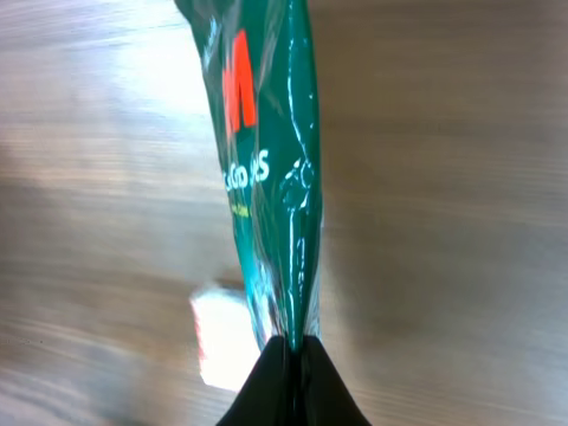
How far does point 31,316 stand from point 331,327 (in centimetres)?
29.0

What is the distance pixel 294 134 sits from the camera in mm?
85

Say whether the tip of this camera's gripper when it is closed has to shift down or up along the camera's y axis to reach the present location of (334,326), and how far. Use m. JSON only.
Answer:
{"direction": "down", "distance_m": 0.045}

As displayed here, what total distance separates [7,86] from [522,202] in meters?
0.36

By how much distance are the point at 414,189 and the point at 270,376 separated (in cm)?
17.9

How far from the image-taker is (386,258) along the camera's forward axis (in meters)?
0.24

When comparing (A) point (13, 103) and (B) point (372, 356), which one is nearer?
(B) point (372, 356)

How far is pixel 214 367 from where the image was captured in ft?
0.92

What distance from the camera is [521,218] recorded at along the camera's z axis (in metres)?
0.21

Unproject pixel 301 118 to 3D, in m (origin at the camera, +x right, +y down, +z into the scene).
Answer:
(0.004, -0.021, 0.085)

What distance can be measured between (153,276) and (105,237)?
49 mm

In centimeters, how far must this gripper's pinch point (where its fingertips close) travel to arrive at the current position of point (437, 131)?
16.3

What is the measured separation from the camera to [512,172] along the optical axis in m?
0.21

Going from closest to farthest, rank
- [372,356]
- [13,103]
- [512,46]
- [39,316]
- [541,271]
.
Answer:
[512,46] → [541,271] → [372,356] → [13,103] → [39,316]

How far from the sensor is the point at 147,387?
1.141ft

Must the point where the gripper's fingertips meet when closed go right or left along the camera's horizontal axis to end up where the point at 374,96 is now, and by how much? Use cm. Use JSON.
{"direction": "right", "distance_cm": 4.9}

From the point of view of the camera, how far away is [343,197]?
239 mm

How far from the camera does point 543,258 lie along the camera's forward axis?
0.21m

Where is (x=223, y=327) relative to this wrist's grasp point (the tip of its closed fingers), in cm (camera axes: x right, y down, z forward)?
(-4.4, 4.3, 16.7)

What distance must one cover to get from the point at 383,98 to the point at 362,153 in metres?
0.03

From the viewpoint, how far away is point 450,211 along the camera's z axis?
22.2 cm

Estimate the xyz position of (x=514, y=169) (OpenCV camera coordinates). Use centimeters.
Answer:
(12.6, -2.4, 20.5)

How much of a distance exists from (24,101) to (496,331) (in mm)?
369

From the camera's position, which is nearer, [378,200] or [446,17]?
[446,17]

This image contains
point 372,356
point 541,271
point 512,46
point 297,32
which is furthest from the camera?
point 372,356

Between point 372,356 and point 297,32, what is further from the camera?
point 372,356

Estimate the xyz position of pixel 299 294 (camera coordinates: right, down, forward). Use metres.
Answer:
(0.004, 0.017, 0.082)
